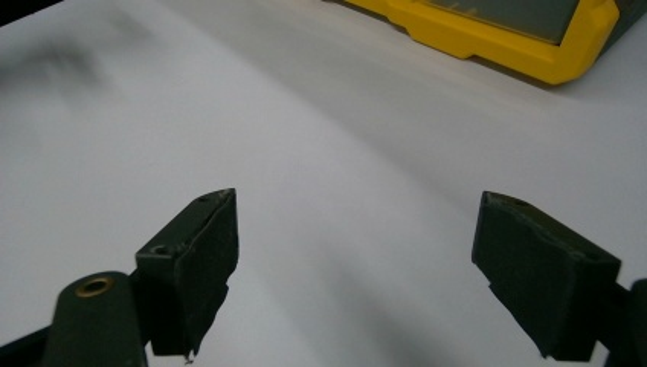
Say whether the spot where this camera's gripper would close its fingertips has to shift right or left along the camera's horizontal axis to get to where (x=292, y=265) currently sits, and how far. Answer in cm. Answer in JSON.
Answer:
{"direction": "left", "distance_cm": 2.6}

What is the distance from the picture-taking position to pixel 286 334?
15.9 centimetres

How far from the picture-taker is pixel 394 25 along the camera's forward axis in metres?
0.291

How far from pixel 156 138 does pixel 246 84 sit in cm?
8.5

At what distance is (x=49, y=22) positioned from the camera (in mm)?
455

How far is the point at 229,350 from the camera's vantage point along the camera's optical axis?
0.523 feet

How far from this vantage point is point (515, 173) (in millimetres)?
187

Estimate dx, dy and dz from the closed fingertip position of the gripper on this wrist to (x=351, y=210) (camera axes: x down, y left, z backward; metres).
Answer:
(0.009, -0.008, -0.079)

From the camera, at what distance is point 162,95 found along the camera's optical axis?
0.984 ft

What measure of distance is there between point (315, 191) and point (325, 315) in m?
0.074

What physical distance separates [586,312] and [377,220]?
12.1 cm

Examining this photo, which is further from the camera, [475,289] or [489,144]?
[489,144]

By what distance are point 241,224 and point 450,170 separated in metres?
0.129

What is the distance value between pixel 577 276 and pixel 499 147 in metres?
0.151

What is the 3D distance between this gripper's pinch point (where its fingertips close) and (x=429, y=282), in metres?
0.076

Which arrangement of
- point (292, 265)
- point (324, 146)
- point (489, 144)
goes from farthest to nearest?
point (324, 146) > point (489, 144) > point (292, 265)

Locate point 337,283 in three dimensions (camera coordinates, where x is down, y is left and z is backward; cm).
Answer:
(5.1, -0.7, -16.9)

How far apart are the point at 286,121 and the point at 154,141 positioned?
0.109 meters

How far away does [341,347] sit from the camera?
15.1cm

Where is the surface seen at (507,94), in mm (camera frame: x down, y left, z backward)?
(-60, -124, -222)

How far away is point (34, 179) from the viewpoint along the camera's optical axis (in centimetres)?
26.7

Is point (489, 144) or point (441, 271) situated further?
point (489, 144)

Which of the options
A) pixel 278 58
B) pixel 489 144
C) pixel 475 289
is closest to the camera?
pixel 475 289

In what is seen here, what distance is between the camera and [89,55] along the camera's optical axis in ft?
1.241

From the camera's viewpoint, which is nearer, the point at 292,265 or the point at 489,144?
the point at 292,265

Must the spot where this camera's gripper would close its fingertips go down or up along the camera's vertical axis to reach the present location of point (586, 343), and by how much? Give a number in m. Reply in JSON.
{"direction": "down", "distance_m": 0.026}

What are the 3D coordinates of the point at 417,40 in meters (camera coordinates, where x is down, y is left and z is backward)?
(-0.118, -0.078, -0.274)
